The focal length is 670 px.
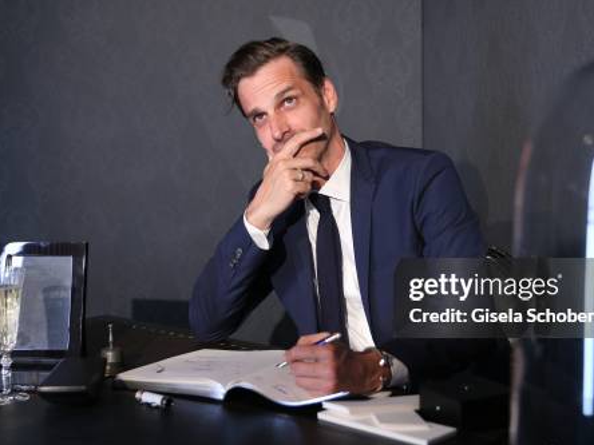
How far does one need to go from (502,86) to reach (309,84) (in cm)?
71

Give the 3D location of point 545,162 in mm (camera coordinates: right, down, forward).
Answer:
(237, -57, 625)

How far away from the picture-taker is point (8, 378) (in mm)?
1146

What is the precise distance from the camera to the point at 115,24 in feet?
9.70

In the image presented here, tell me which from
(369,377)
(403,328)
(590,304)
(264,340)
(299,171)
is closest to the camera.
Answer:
(590,304)

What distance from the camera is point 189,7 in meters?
2.91

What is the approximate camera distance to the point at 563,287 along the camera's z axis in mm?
578

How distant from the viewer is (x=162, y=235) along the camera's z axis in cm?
301

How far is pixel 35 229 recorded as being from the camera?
10.0 feet

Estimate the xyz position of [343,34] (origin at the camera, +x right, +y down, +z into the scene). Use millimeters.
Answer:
(194, -794, 2778)

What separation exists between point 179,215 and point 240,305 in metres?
1.48

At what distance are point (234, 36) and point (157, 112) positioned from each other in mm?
481

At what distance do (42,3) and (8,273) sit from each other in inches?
86.8

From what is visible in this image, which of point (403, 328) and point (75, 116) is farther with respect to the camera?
point (75, 116)

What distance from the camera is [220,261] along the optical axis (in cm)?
158

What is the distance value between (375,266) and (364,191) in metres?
0.19

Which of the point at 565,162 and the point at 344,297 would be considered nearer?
the point at 565,162

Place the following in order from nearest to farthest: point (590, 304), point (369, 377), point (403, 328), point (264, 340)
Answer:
1. point (590, 304)
2. point (403, 328)
3. point (369, 377)
4. point (264, 340)

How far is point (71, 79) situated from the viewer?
9.80 feet

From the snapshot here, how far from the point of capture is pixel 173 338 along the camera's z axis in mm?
1588

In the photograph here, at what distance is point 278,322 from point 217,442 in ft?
6.83

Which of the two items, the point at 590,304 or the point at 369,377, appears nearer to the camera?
the point at 590,304

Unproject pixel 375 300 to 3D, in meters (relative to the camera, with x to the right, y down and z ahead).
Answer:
(0.18, 0.18, 1.56)
